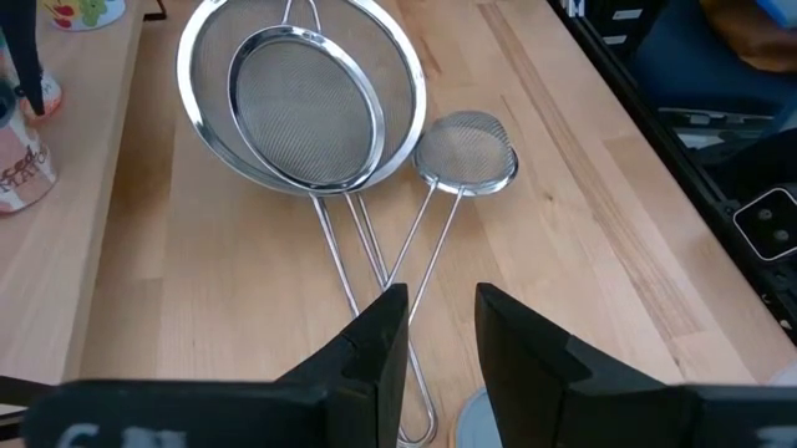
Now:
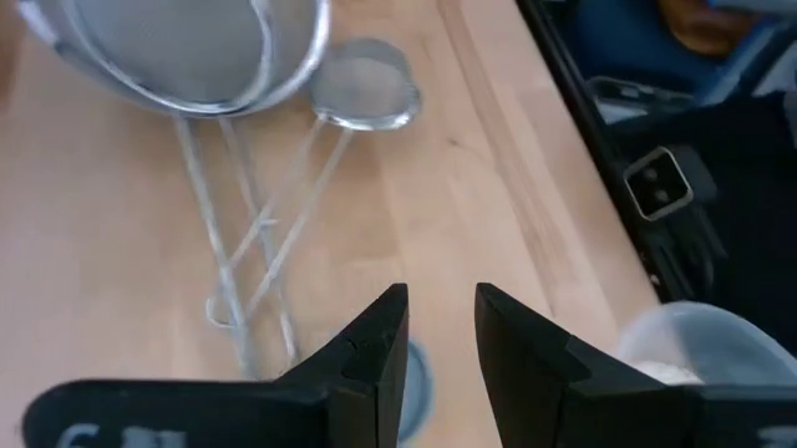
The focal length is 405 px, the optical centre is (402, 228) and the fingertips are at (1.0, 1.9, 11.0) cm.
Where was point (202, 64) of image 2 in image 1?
[326, 148]
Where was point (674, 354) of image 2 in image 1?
out of view
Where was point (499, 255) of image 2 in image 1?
[610, 303]
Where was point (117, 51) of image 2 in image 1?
[264, 144]
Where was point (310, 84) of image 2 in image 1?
[418, 156]
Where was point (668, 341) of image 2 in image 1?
out of view
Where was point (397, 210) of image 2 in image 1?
[506, 267]
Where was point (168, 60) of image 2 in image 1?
[301, 148]
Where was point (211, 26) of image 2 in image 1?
[331, 115]
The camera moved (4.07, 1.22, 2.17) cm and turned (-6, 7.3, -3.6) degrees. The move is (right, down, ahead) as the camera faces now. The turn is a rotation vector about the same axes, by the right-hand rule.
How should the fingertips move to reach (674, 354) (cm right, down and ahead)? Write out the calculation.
Same point in image 1: out of view, so can't triangulate
Depth ≈ 26.2 cm
Right of the camera ≈ 17.9 cm
Down from the camera ≈ 8.2 cm
From the fingertips = (right, down, depth) - fingertips = (17.9, 8.2, 26.2) - (1.0, 1.9, 11.0) = (16.9, 6.3, 15.2) cm
If I closed now, would that point be between the fingertips? no
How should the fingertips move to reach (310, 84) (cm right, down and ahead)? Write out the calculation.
Same point in image 1: (418, 156)
Lens distortion: small
With the camera's turn undone = (418, 156) rotated by (6, -7.3, 3.6) degrees = (372, 111)
Disparity in x = 372 - 310 = 62 px
Pixels from centre = 372 - 402 = -30 px
Depth = (focal length × move right - pixels from centre × move ahead) / disparity = (405 × 4.07 - (-30) × 2.17) / 62 = (1648.35 - (-65.1)) / 62 = 1713.45 / 62 = 27.6 cm
Right of the camera ≈ -6.3 cm
Down from the camera ≈ -10.0 cm
From the fingertips = (right, down, depth) - fingertips = (-6.3, -10.0, 27.6) - (1.0, 1.9, 11.0) = (-7.3, -11.9, 16.6) cm
If I closed now, would that point be between the fingertips? no
